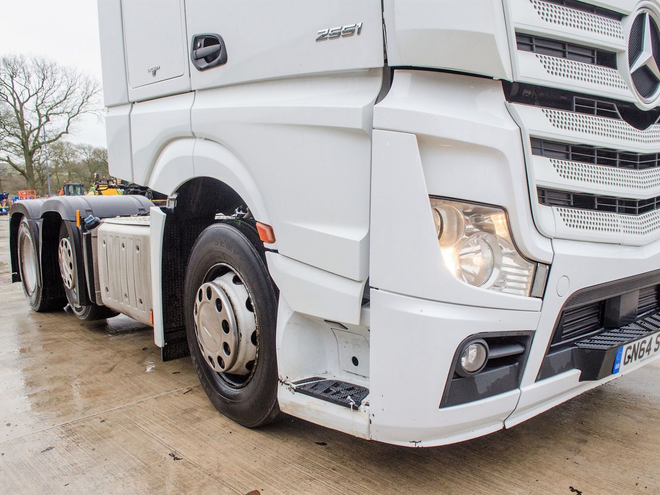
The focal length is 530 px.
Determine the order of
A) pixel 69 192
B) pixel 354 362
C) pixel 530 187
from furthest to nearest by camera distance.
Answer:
pixel 69 192, pixel 354 362, pixel 530 187

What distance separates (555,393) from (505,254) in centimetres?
65

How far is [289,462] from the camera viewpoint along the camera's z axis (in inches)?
94.3

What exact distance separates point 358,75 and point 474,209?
64 cm

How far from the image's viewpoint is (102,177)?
125 feet

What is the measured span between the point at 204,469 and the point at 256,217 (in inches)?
45.3

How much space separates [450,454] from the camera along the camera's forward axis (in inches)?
96.8

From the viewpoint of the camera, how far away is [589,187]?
6.37 feet

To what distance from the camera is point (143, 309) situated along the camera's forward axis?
3.62m

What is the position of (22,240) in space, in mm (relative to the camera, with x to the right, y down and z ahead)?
(-3355, -81, 5855)

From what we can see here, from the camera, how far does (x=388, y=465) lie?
235cm

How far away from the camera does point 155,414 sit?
9.90 feet

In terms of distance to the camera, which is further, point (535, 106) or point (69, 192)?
point (69, 192)

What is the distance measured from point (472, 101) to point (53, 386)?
128 inches

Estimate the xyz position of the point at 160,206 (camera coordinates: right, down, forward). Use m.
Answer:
(-1.01, -0.25, 3.18)

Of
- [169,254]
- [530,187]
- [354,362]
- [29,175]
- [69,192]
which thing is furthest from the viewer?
[29,175]

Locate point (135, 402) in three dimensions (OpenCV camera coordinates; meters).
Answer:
(-1.17, 0.93, 3.23)

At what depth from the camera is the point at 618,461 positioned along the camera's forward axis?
7.71 feet

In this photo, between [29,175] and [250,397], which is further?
[29,175]

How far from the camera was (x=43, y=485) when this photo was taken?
2334 millimetres

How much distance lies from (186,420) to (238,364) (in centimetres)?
61

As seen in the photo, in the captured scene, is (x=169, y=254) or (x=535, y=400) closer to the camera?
(x=535, y=400)

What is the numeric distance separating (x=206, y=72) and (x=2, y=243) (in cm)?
1587
